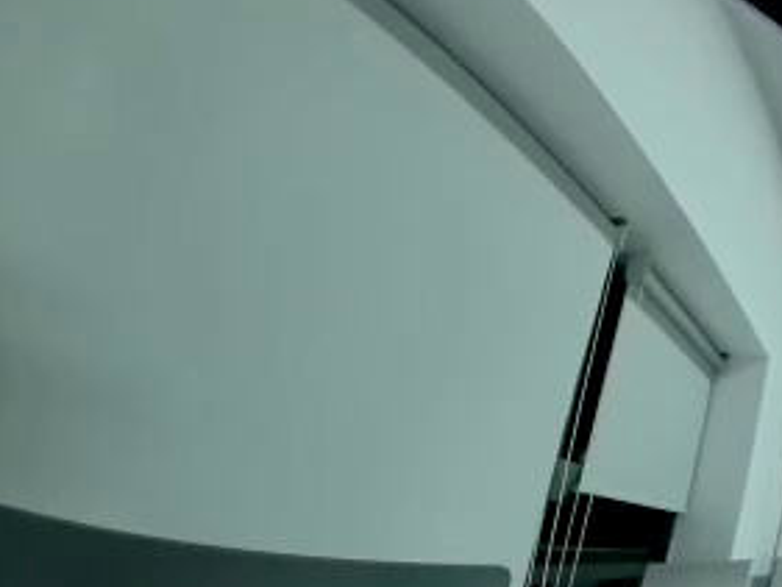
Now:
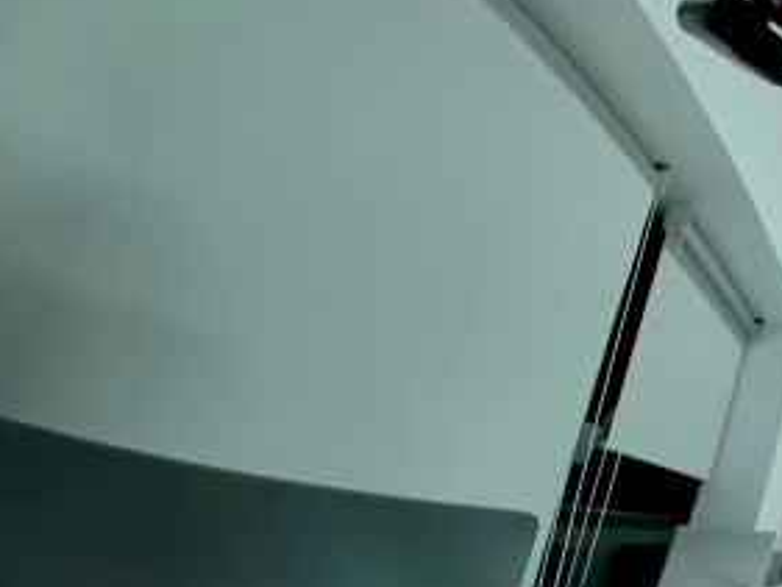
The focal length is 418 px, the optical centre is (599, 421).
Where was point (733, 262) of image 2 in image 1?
[694, 304]
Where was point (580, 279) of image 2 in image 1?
[544, 337]
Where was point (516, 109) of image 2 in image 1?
[476, 182]
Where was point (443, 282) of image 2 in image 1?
[414, 352]
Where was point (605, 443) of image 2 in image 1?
[577, 484]
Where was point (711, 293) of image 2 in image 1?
[675, 333]
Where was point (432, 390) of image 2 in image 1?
[408, 453]
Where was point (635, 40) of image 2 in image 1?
[588, 108]
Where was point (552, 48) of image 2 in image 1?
[510, 118]
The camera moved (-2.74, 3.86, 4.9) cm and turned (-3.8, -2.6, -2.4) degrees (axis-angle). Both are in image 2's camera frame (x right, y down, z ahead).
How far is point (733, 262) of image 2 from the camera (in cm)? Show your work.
Match in image 1: (694, 304)
Lens distortion: too large to triangulate
Depth by eye ~ 118.6 cm
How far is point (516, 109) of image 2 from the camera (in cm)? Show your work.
Match in image 1: (476, 182)
Lens distortion: too large to triangulate
Depth by eye ~ 54.6 cm
